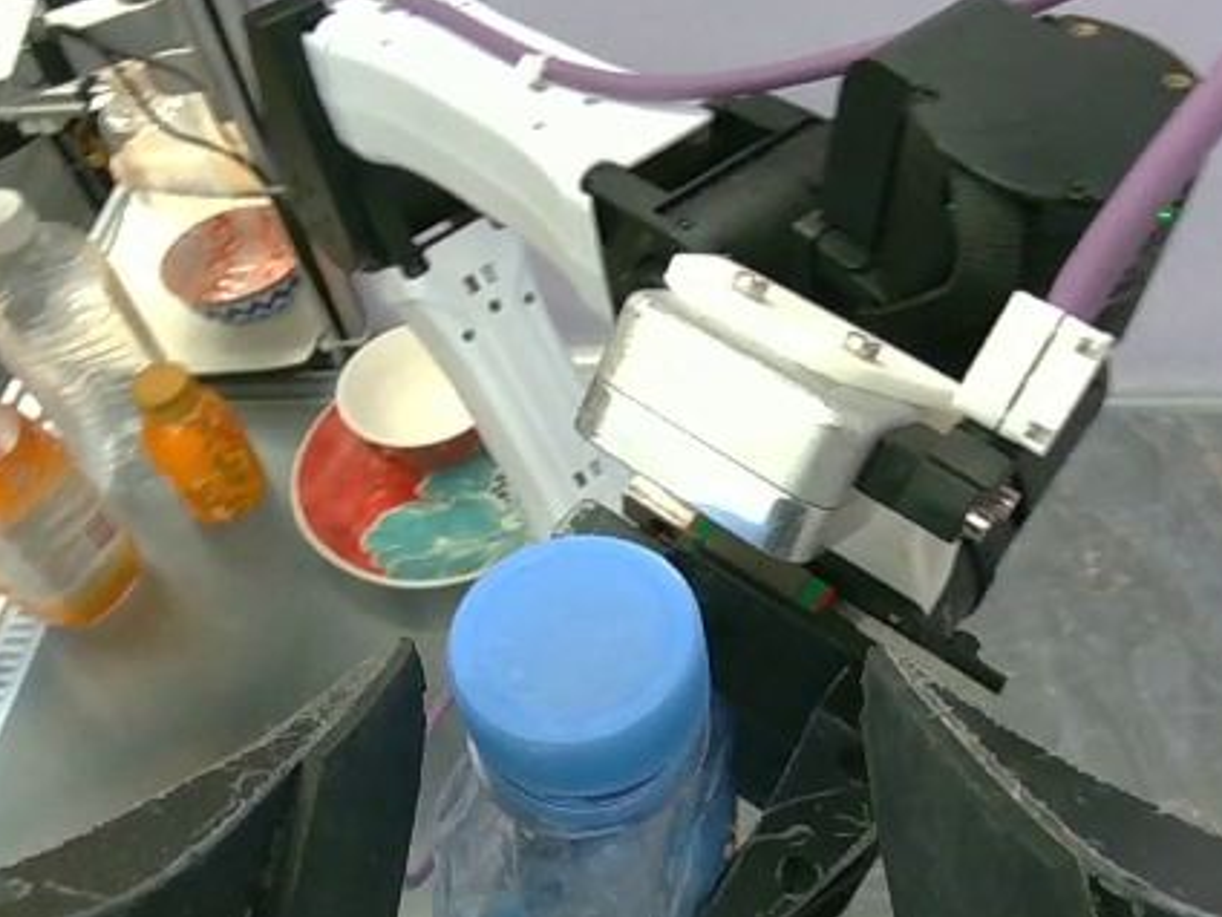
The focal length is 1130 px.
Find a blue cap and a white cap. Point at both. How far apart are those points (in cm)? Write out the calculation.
Blue cap: pixel (577, 658), depth ≈ 13.2 cm
White cap: pixel (1, 220), depth ≈ 67.0 cm
Gap in the image plane ≈ 43.3 cm
Depth gap = 67.0 - 13.2 = 53.8 cm
Total distance = √(gap in the image plane² + depth gap²) = √(43.3² + 53.8²) = 69.1 cm
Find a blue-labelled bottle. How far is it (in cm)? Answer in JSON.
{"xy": [589, 803], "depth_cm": 13.5}
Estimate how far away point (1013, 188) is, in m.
0.20
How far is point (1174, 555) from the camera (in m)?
0.73
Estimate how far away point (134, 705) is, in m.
0.72
